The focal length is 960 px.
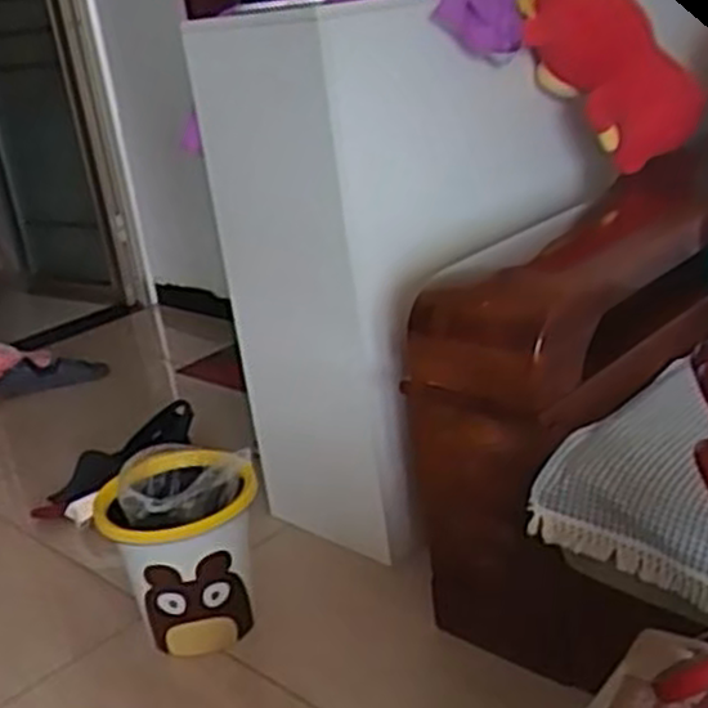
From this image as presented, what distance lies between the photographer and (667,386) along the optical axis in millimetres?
1316

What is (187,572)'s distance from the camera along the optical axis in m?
1.494

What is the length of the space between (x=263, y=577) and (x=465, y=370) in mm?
605

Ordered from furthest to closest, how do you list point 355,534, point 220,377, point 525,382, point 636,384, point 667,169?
point 220,377 > point 355,534 > point 667,169 > point 636,384 > point 525,382

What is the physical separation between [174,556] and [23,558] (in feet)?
2.092

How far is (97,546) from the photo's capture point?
75.54 inches

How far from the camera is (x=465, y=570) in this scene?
137.7 centimetres

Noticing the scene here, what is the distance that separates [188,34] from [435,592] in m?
0.968

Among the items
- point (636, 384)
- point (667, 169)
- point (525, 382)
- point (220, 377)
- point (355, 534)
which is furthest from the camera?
point (220, 377)

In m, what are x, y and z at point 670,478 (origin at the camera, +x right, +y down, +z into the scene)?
(0.370, 0.146, 1.115)

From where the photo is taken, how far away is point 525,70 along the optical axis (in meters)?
1.543

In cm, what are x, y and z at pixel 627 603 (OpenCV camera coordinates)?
(33.5, 30.5, 116.7)

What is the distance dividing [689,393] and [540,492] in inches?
10.08

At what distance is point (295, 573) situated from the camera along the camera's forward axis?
1641 mm

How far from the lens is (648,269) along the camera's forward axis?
1.376m

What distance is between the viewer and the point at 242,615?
1544 mm

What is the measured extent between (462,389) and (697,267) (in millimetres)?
427

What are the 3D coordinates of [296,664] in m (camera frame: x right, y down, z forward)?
(-0.091, 0.497, 1.528)

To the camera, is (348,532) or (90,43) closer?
(348,532)

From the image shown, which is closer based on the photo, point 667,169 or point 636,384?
point 636,384

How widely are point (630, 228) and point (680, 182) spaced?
0.363ft

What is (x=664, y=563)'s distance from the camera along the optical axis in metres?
1.097

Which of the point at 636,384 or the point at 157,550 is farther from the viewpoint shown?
the point at 157,550
